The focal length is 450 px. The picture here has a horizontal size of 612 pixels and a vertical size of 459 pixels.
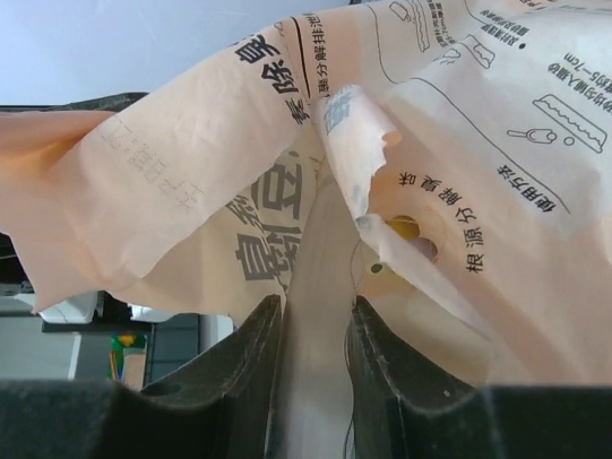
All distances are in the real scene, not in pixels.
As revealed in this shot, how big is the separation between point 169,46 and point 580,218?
0.599m

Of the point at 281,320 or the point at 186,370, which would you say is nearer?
the point at 186,370

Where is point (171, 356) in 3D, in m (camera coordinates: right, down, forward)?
(-0.757, 0.716, 2.487)

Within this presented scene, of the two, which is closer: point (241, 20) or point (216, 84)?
point (216, 84)

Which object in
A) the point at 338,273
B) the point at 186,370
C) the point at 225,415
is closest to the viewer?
the point at 225,415

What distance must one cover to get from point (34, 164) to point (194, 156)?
52 mm

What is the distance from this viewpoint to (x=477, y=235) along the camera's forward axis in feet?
0.438

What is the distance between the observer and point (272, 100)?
137 mm

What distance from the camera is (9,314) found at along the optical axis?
9.444ft

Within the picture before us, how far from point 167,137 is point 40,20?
1.860ft

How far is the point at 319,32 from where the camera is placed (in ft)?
0.501

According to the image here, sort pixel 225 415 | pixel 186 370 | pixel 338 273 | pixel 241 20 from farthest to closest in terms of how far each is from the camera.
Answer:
pixel 241 20
pixel 338 273
pixel 186 370
pixel 225 415

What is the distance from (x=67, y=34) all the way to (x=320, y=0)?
0.329 metres

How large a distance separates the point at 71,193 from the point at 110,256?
0.95 inches

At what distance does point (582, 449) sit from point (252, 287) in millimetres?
127

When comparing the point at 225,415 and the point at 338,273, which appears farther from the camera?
the point at 338,273

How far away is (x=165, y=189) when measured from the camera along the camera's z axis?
13.6cm

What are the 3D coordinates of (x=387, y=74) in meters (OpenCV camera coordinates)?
(0.030, -0.056, 0.163)

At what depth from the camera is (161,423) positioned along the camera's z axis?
0.144ft

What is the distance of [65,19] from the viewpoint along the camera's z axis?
57.1 centimetres

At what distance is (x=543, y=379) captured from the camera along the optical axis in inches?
4.53

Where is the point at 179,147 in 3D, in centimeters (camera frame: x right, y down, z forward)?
(-3.8, -2.5, 13.6)

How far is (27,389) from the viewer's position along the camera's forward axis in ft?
0.115
